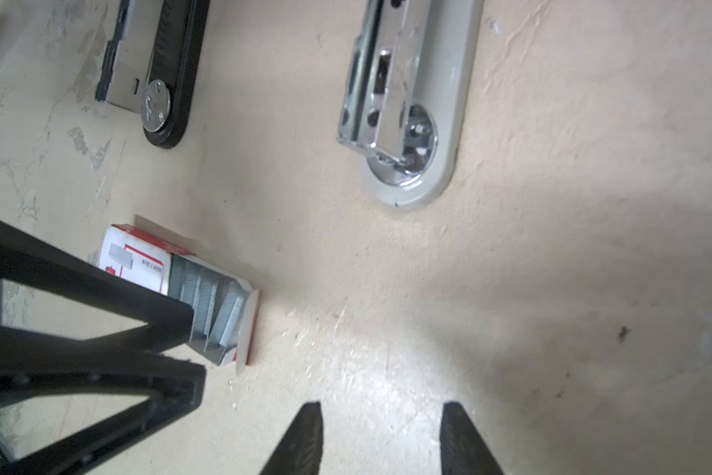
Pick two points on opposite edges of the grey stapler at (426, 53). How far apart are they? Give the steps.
Real size ≈ 4.2 cm
Edges: (356, 41), (473, 62)
Apparent size = √((473 - 356)² + (62 - 41)²) = 119 px
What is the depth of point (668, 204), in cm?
9.8
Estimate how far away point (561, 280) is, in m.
0.109
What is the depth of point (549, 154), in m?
0.113
